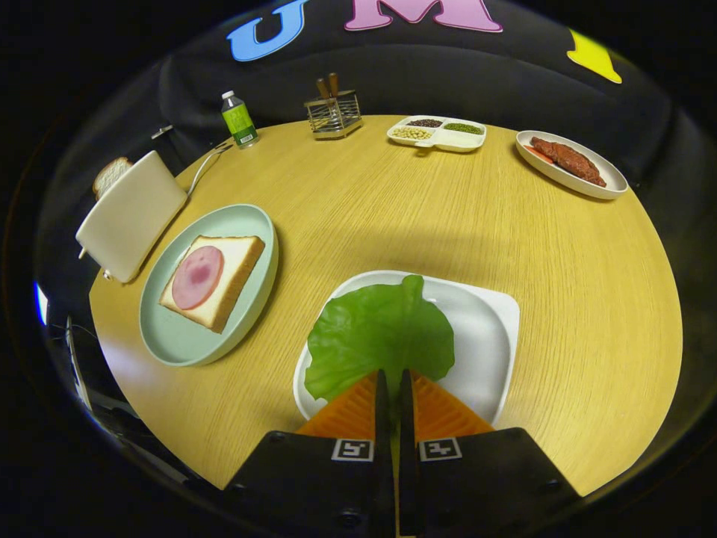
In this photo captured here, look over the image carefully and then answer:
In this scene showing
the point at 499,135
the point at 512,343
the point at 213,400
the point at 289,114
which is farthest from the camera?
the point at 289,114

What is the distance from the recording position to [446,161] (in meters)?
0.300

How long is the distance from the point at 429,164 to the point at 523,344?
0.282m

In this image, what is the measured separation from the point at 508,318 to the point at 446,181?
20.6 cm

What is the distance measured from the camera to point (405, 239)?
0.738 feet

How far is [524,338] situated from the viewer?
14.4cm

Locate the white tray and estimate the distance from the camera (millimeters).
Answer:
(488,336), 149 millimeters

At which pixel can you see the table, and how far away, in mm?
(435, 217), 235 mm

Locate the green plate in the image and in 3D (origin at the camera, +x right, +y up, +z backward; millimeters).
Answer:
[240,225], at (-142, 60, -266)

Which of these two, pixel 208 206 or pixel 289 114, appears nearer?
pixel 208 206

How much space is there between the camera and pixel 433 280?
18.1 cm

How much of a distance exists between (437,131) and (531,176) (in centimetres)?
17.5

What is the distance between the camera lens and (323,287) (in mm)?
212

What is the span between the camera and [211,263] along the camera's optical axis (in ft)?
0.716

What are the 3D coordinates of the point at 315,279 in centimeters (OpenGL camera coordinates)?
(-3.9, -1.1, -22.0)

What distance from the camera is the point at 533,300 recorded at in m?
0.159

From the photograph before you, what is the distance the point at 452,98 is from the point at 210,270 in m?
0.607

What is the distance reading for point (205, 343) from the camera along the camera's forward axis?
0.190 meters

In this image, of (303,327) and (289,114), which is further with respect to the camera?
(289,114)

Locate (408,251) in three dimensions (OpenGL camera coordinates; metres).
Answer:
(0.045, 0.018, -0.216)
